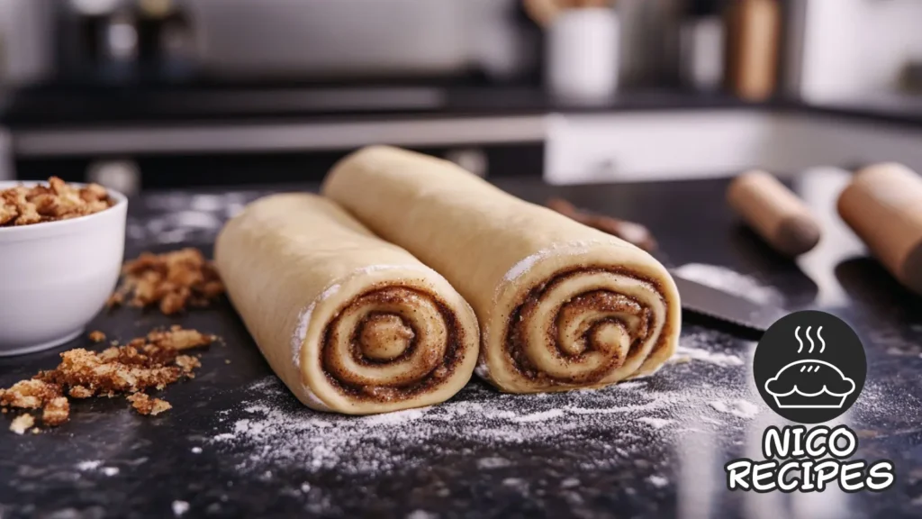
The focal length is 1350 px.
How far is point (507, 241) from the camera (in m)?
0.67
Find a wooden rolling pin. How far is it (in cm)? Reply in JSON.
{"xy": [773, 213], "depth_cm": 87.4}
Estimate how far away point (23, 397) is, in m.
0.64
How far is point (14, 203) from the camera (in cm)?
68.6
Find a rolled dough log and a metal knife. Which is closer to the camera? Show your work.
Rolled dough log: at (519, 271), depth ~ 65.7 cm
Metal knife: at (726, 305), depth ~ 74.7 cm
Compare the depths: 65.7 < 74.7
Answer: rolled dough log
